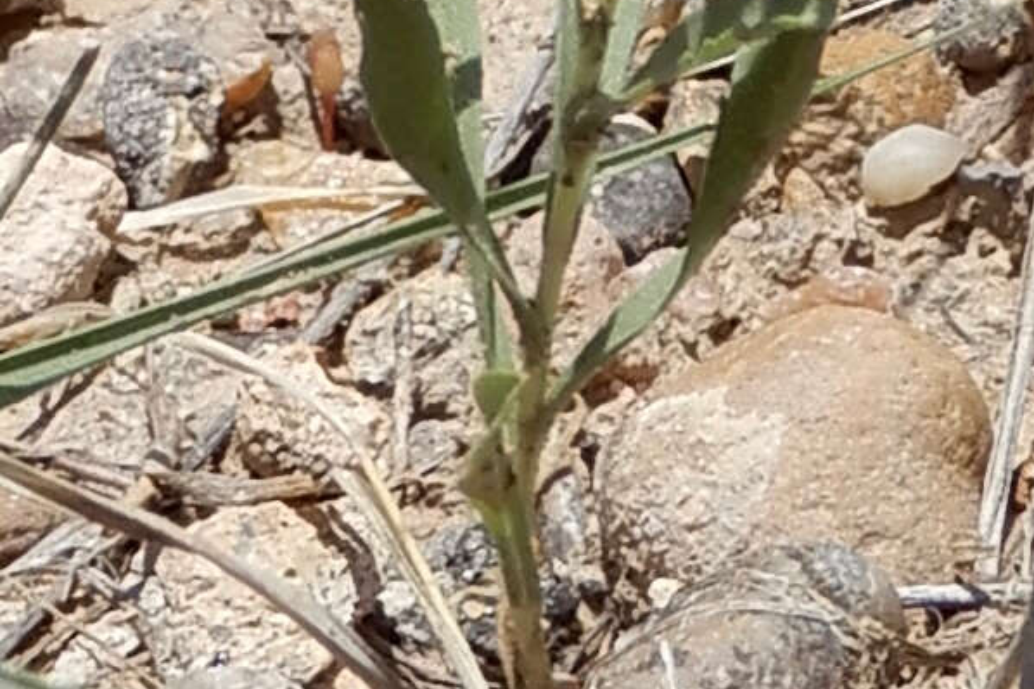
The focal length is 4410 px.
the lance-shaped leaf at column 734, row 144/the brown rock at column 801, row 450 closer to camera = The lance-shaped leaf.
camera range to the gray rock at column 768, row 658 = 11 inches.
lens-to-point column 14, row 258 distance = 12 inches.
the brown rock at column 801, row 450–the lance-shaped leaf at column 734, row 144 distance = 3 inches.
